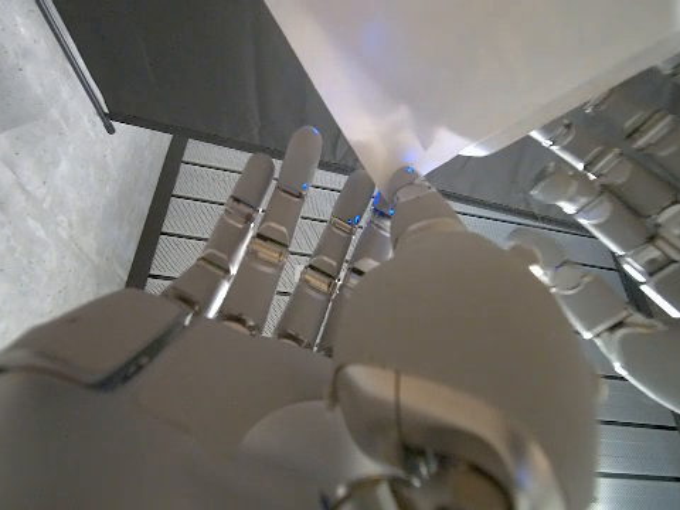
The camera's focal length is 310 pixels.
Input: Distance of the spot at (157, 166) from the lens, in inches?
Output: Roughly 55.0 inches
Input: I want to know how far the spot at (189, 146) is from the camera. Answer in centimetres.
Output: Roughly 151.6 centimetres
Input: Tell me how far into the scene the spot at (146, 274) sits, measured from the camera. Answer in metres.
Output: Roughly 1.262 metres
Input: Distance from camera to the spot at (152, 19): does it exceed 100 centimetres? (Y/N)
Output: N
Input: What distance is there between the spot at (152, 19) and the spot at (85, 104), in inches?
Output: Roughly 17.7 inches
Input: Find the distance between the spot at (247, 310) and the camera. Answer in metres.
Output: Roughly 0.107 metres
